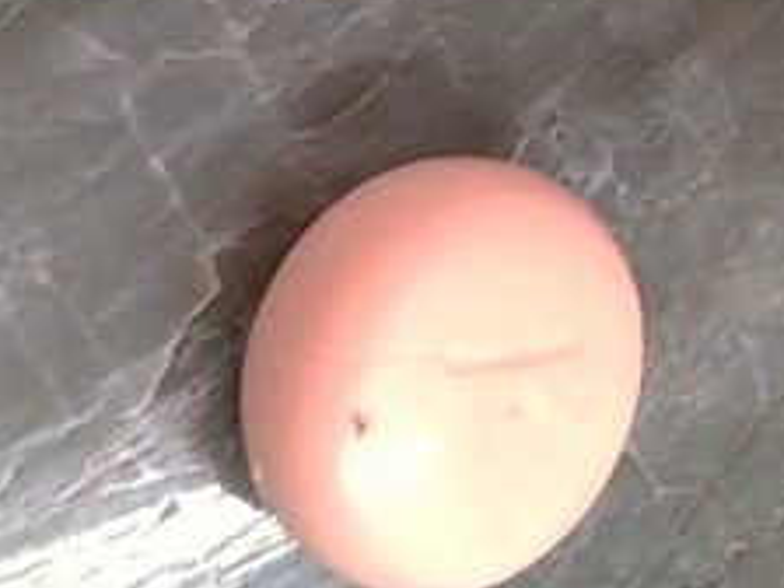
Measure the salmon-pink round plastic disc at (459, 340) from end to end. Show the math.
Physical size ≈ 4.7 cm
Edge pixels: (344, 573), (541, 178)
Size in the image = √((541 − 344)² + (573 − 178)²) = 441 px
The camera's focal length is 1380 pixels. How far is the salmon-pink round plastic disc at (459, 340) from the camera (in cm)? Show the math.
Distance from the camera = focal length × physical size / size in the image = 1380 × 4.7 / 441 = 14.7 cm
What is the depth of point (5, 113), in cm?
13.7
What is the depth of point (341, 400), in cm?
13.8
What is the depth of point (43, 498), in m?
0.145
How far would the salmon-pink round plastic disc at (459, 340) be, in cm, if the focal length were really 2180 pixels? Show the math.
Distance from the camera = focal length × physical size / size in the image = 2180 × 4.7 / 441 = 23.2 cm
